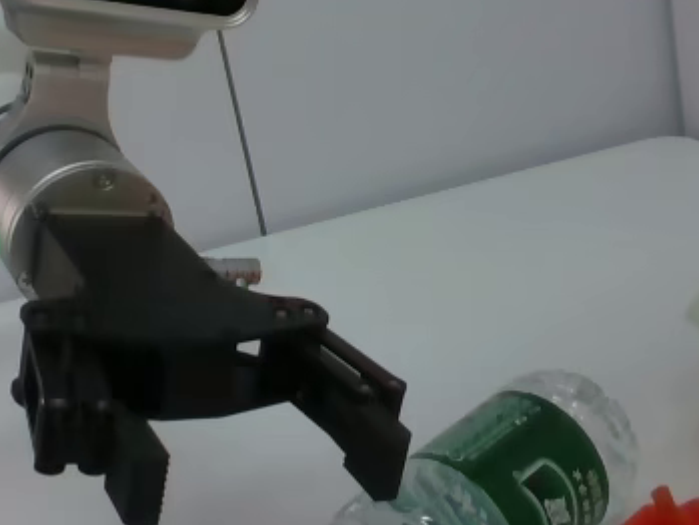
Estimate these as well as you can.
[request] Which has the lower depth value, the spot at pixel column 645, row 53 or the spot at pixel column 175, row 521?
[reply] The spot at pixel column 175, row 521.
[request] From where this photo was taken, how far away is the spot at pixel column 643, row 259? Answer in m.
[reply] The depth is 0.729 meters.
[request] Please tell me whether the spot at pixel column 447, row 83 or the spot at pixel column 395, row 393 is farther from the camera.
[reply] The spot at pixel column 447, row 83, by depth.
